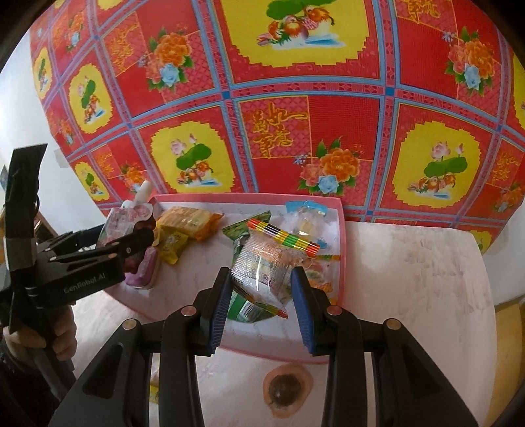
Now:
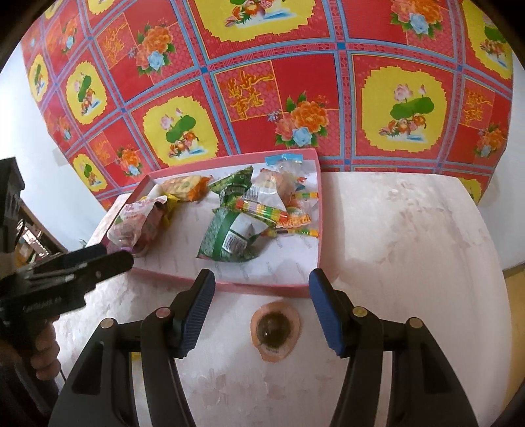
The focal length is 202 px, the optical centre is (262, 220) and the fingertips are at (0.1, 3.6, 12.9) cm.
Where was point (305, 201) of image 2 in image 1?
[327, 266]
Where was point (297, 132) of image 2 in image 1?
[324, 180]
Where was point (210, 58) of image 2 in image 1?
[234, 82]
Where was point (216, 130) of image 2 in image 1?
[233, 164]
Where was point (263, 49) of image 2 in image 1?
[300, 81]
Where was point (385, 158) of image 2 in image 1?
[407, 212]
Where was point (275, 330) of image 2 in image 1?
[286, 391]
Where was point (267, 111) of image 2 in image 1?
[295, 153]
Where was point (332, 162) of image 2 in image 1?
[354, 211]
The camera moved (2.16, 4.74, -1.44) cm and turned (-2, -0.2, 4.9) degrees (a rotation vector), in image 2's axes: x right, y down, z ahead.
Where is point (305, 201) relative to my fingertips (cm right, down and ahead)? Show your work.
In image 1: (327, 266)
Lens distortion: small
Without the rotation = (327, 266) rotated by (2, 0.2, -4.9) degrees = (331, 253)
Shift in y = 253 - 201 = 52 px
Pixels from centre = 253 - 220 = 33 px
Depth = (focal length * move down - pixels from centre * move ahead) / shift = (202 * 4.74 - 33 * (-1.44)) / 52 = (957.48 - (-47.52)) / 52 = 1005 / 52 = 19.3 cm
Right of the camera = (x - centre x) * depth / focal length = (305 - 262) * 19.3 / 202 = 4.1 cm
Down from the camera = (y - centre y) * depth / focal length = (201 - 220) * 19.3 / 202 = -1.8 cm
Offset = (right, down, depth) - fingertips = (4.1, -1.8, 19.3) - (0.1, 3.6, 12.9) = (4.0, -5.4, 6.4) cm
Between the fingers? no
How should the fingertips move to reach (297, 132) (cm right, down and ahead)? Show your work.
In image 1: (324, 180)
Lens distortion: too large to triangulate
Depth: about 22.3 cm
Right of the camera: about 4.2 cm
Down from the camera: about -10.4 cm
Offset = (right, down, depth) - fingertips = (4.2, -10.4, 22.3) - (0.1, 3.6, 12.9) = (4.1, -14.0, 9.4) cm
Between the fingers? no
